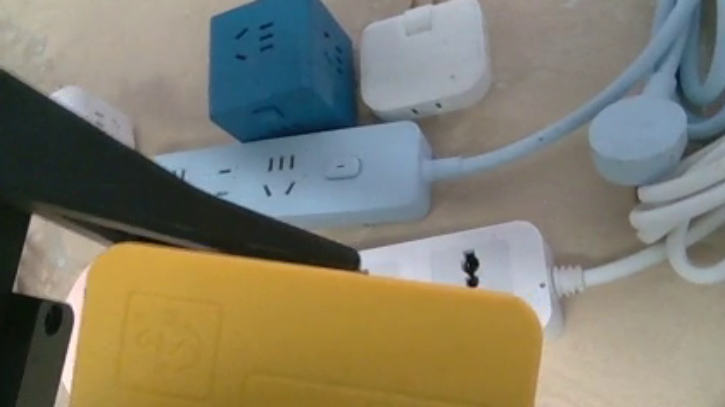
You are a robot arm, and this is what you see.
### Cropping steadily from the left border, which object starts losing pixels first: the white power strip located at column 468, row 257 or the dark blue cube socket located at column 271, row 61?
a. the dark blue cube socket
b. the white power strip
a.

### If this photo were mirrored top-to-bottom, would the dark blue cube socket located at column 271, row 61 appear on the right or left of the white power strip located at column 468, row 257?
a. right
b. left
b.

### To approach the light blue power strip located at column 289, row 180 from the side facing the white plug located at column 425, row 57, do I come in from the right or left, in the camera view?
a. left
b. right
b.

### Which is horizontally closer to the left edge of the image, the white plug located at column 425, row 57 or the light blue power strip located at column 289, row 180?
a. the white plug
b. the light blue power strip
b.

